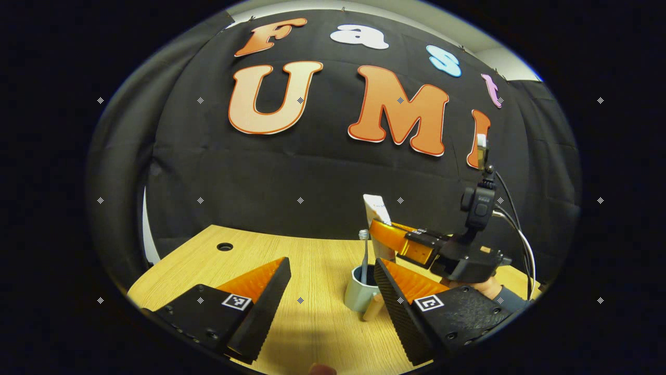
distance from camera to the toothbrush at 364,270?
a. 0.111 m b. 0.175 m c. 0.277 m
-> c.
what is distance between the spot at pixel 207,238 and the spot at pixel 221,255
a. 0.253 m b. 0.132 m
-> b.
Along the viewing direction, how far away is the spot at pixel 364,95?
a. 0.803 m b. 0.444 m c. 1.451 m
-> b.
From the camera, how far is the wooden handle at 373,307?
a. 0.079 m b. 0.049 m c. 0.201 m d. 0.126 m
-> c.
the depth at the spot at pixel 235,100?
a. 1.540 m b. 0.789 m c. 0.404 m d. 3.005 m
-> c.
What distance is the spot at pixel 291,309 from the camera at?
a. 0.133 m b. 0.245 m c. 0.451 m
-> b.
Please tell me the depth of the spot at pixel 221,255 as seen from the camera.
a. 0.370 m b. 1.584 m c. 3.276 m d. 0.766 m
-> a.
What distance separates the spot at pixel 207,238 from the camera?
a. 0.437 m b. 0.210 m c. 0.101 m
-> a.
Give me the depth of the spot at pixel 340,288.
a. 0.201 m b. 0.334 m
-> b.
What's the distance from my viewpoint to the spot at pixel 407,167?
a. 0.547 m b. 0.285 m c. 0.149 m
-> a.
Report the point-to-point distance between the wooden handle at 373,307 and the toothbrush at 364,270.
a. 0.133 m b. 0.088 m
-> b.
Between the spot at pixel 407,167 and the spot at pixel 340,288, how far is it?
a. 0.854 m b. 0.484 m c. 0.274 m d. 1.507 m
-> b.
